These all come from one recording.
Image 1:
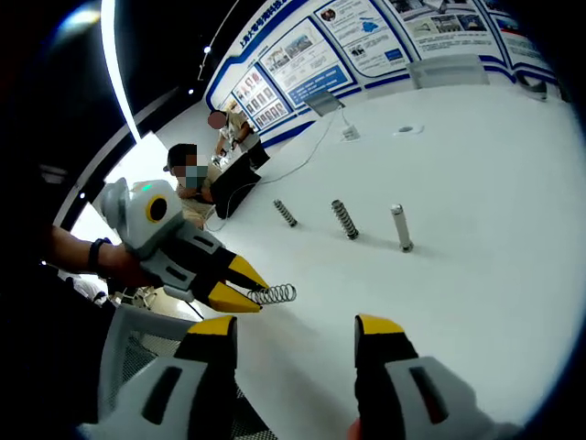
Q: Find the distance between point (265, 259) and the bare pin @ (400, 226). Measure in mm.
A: 225 mm.
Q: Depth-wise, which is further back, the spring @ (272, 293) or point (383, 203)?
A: Point (383, 203).
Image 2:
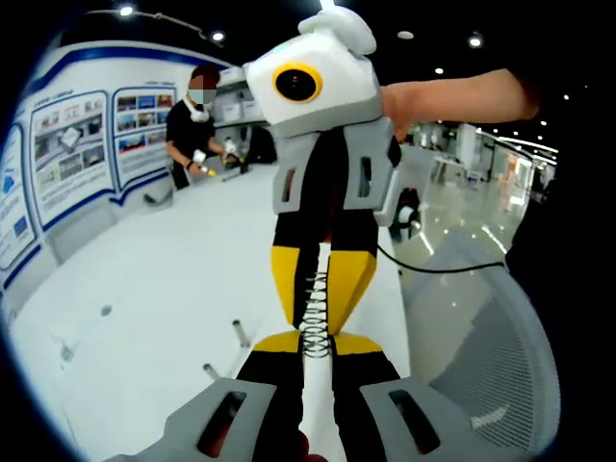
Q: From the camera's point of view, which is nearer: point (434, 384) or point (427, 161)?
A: Point (434, 384).
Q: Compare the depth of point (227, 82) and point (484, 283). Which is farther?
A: Point (227, 82).
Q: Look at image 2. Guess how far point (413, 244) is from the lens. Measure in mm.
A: 1104 mm.
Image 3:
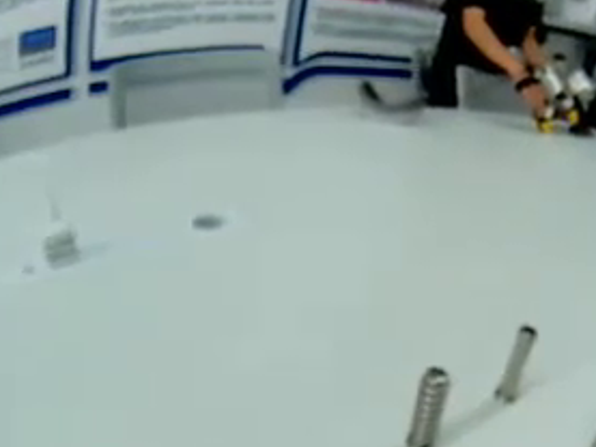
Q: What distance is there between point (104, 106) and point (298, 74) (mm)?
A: 970 mm.
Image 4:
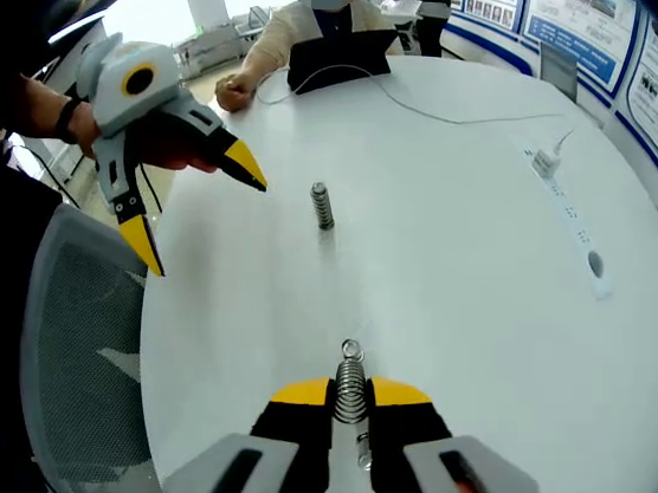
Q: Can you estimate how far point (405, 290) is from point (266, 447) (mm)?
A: 187 mm.
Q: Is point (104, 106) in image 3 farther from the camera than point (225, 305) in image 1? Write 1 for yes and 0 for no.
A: 1
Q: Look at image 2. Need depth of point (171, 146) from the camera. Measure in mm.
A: 1011 mm.
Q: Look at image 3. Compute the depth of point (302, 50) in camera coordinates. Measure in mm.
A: 2239 mm.
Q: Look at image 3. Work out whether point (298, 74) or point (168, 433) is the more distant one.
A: Point (298, 74).
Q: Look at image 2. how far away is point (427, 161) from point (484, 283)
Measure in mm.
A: 1092 mm.
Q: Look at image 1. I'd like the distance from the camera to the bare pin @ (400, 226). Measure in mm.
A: 167 mm.
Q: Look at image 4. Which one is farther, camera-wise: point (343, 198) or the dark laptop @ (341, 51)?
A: The dark laptop @ (341, 51).
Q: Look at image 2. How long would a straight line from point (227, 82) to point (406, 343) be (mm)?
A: 2723 mm.
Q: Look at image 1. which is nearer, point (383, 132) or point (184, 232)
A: Point (184, 232).
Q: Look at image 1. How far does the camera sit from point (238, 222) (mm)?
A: 523 mm.
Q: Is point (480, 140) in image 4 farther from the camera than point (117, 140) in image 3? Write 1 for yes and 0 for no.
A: 0
